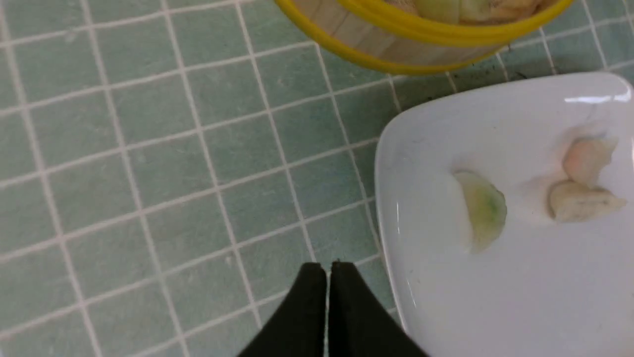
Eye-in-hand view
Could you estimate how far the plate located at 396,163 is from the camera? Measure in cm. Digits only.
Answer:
32.0
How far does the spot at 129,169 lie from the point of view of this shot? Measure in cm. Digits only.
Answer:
29.4
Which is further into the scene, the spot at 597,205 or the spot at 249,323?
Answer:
spot at 597,205
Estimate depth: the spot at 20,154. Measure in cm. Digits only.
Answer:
28.0
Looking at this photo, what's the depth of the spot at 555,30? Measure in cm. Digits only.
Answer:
39.4
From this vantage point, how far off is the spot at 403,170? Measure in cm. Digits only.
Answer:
32.8
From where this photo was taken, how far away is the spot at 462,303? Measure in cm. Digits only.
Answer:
33.2
